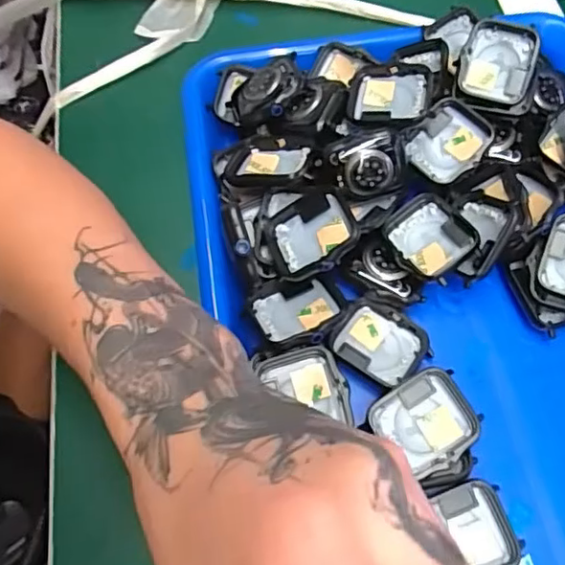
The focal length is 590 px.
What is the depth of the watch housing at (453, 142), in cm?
31.2
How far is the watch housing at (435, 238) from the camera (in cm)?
30.1
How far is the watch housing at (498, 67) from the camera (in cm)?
32.1
